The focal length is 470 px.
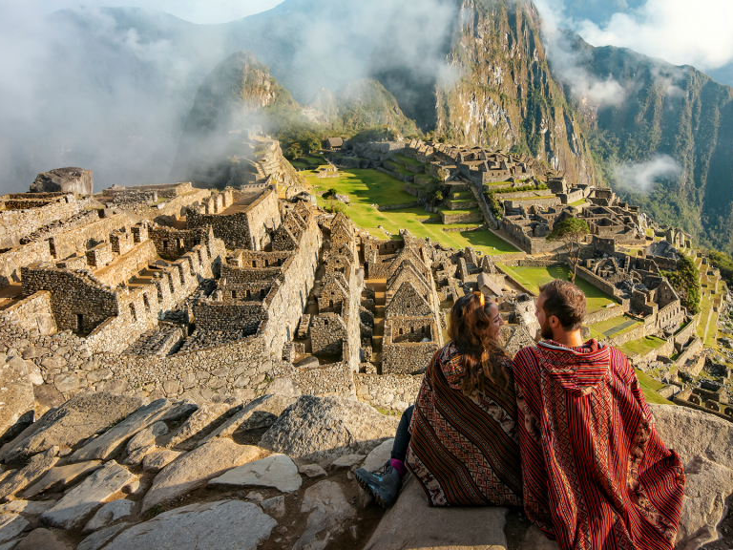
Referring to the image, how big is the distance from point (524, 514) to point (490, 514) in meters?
0.33

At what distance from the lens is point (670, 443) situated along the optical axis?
16.8 feet

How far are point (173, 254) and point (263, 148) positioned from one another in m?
45.0

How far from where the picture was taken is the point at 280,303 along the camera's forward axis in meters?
14.4

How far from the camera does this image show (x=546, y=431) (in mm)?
3754

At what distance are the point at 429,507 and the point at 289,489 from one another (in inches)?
69.6

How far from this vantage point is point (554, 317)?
3856 millimetres

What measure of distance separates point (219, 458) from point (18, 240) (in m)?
14.5

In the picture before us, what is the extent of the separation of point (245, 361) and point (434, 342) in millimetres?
6749

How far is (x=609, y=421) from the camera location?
3725 mm

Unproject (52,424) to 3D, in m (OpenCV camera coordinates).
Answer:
(-4.88, 2.31, 7.30)

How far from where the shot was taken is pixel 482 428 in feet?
13.7

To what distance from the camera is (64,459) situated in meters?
6.35

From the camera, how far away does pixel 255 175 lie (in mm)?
46266

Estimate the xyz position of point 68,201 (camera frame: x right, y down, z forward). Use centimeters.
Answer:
(-1254, -307, 1978)

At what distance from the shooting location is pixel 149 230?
19073 mm

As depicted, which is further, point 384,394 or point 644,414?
point 384,394

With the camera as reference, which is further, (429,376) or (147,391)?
(147,391)

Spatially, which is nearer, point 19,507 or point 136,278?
point 19,507

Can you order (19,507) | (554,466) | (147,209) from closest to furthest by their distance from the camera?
(554,466), (19,507), (147,209)

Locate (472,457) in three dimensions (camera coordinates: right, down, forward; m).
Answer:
(0.96, 1.65, 4.21)

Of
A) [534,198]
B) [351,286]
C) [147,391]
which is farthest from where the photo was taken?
[534,198]

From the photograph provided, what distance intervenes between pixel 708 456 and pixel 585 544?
8.20ft
